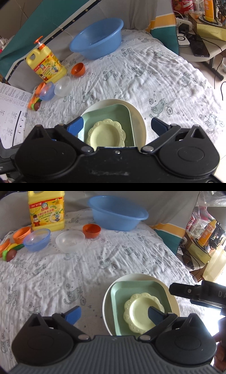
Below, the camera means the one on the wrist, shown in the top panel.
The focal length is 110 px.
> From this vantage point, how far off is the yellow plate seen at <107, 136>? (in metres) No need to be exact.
0.22
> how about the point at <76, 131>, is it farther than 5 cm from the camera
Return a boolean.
True
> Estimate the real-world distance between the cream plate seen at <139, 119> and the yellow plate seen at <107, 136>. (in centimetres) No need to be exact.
8
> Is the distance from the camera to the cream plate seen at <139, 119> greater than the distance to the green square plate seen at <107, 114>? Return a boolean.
False
